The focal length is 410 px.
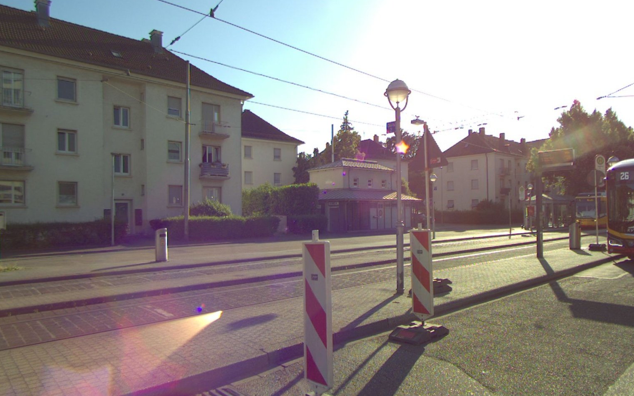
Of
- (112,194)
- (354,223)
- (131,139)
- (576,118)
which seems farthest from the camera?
(576,118)

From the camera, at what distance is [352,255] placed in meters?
15.0

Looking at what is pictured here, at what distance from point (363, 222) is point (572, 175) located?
33.5 meters

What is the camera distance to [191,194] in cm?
2833

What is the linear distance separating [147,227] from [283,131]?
2880 cm

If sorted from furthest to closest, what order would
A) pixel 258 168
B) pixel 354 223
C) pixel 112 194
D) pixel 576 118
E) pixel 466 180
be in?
pixel 466 180, pixel 576 118, pixel 258 168, pixel 354 223, pixel 112 194

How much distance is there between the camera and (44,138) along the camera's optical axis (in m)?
22.4

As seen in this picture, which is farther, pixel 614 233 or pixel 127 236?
pixel 127 236

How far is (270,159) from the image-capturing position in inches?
1967

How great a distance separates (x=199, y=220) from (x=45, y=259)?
378 inches

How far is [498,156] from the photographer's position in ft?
202

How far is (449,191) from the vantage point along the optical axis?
66.6 m

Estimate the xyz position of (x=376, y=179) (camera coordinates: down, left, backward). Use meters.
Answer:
(-1.60, -5.49, -38.61)

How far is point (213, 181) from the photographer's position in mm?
29459

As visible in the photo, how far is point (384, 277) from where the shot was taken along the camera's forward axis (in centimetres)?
992

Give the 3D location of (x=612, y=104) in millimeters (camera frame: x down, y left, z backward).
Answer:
(-12426, -40853, -59370)

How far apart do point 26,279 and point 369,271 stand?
27.9ft

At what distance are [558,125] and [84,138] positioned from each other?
5464 centimetres

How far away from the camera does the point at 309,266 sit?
11234 mm

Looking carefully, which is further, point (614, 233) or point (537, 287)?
point (614, 233)

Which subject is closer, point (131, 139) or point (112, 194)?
point (112, 194)

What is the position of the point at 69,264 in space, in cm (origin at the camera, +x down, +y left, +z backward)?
(210, 811, -1326)

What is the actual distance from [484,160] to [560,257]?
53.2 meters
